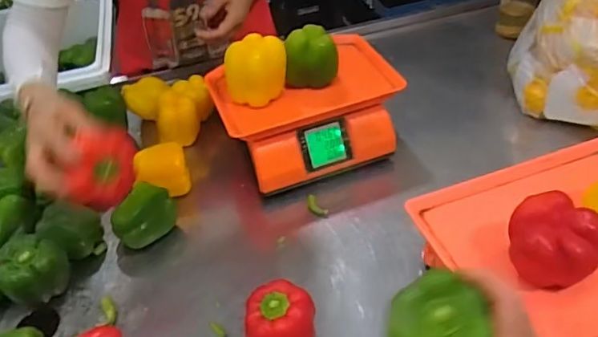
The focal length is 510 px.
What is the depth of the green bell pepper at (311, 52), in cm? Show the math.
Endpoints: (311, 24), (311, 88)
Actual size ≈ 9.9 cm
Size in the image = 88 − 24 = 64 px
Depth = focal length × actual size / size in the image = 510 × 9.9 / 64 = 78.9 cm
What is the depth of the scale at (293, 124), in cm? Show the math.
Endpoints: (229, 135), (406, 81)
Actual size ≈ 30.3 cm
Size in the image = √((406 − 229)² + (135 − 81)²) = 185 px
Depth = focal length × actual size / size in the image = 510 × 30.3 / 185 = 83.5 cm
